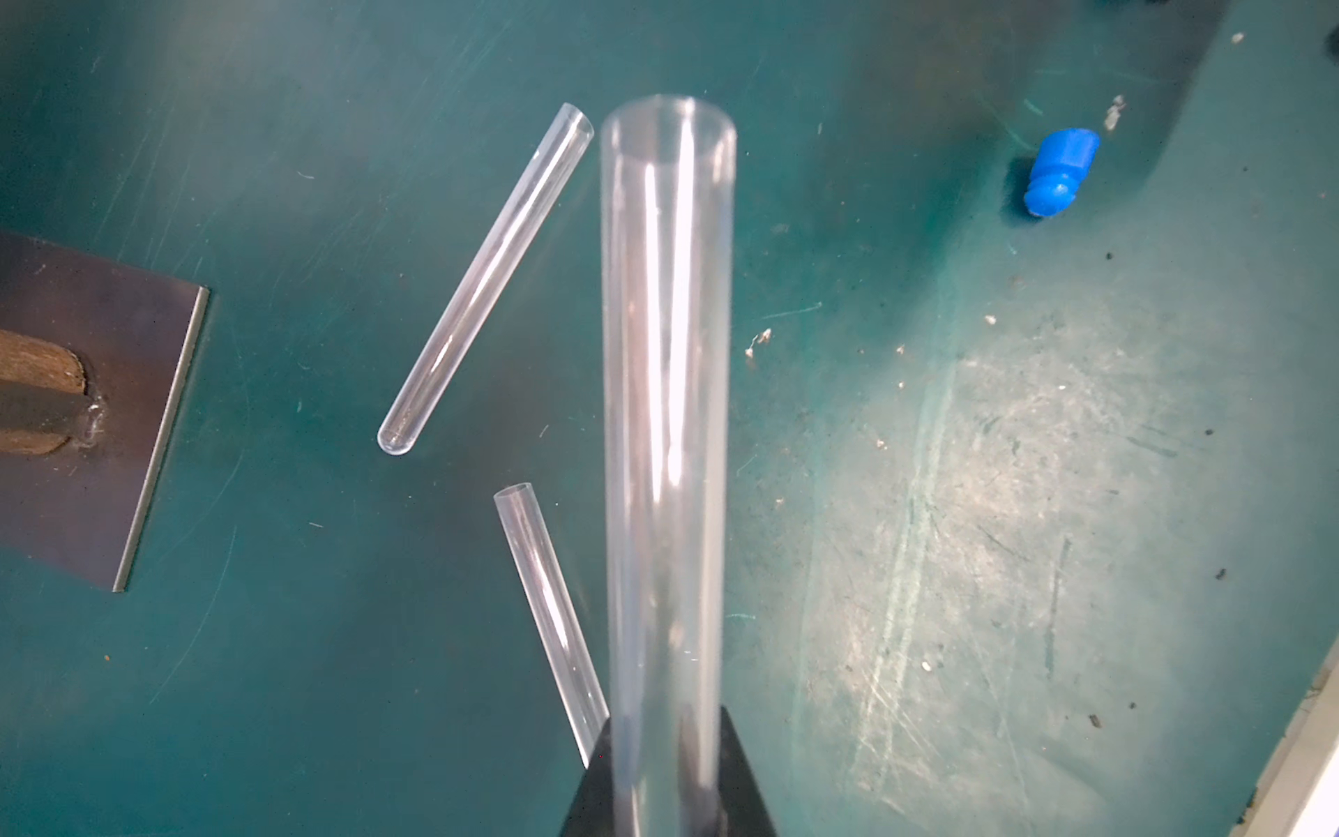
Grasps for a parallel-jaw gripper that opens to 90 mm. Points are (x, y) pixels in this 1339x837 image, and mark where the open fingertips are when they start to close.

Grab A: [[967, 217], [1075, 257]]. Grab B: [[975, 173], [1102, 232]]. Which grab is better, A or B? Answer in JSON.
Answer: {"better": "B", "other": "misses"}

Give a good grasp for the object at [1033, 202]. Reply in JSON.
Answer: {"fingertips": [[995, 160], [1103, 202]]}

